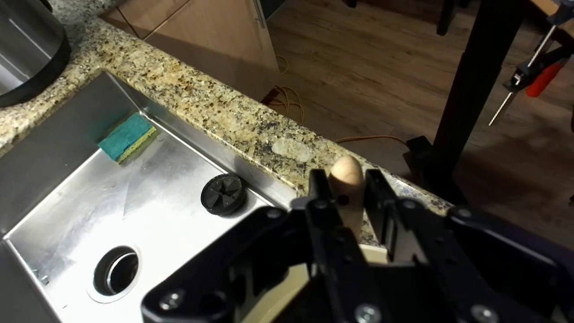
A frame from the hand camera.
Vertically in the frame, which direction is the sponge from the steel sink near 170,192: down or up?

up

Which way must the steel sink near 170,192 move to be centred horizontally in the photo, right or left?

right

